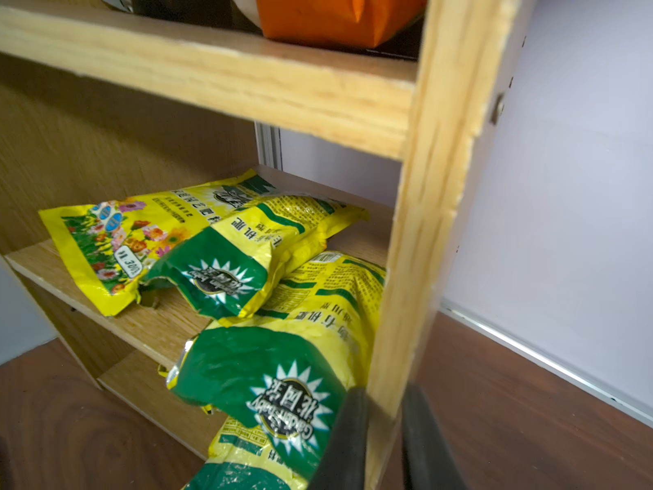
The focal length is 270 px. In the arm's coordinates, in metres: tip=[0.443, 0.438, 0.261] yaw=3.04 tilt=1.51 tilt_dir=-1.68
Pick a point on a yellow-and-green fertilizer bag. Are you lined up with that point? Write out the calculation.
Yellow-and-green fertilizer bag: at (277, 368)
Spot straight below the gripper: (367, 401)
Offset right in the picture ≈ -0.039 m
Offset up in the picture ≈ 0.027 m
Picture right, in the arm's axes = (cos(yaw), sin(yaw)) = (cos(3.04), sin(3.04)) = (-0.995, 0.101)
Picture up, in the arm's axes = (-sin(yaw), cos(yaw)) = (-0.101, -0.995)
Move = offset right * picture right + offset up * picture up = -0.039 * (-0.995, 0.101) + 0.027 * (-0.101, -0.995) = (0.036, -0.031) m
Target = tip + move = (0.443, 0.438) + (0.036, -0.031) = (0.479, 0.407) m
Length of the move = sqrt(0.036^2 + (-0.031)^2) = 0.048 m
Lined up (within 0.02 m)? 0.048 >= 0.02, so no
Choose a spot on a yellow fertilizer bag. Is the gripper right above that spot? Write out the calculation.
Yellow fertilizer bag: at (226, 269)
Spot straight below the gripper: (367, 401)
Offset right in the picture ≈ -0.083 m
Offset up in the picture ≈ 0.077 m
Picture right, in the arm's axes = (cos(yaw), sin(yaw)) = (cos(3.04), sin(3.04)) = (-0.995, 0.101)
Picture up, in the arm's axes = (-sin(yaw), cos(yaw)) = (-0.101, -0.995)
Move = offset right * picture right + offset up * picture up = -0.083 * (-0.995, 0.101) + 0.077 * (-0.101, -0.995) = (0.075, -0.085) m
Target = tip + move = (0.443, 0.438) + (0.075, -0.085) = (0.518, 0.353) m
Length of the move = sqrt(0.075^2 + (-0.085)^2) = 0.113 m
Lined up (within 0.02 m)? 0.113 >= 0.02, so no
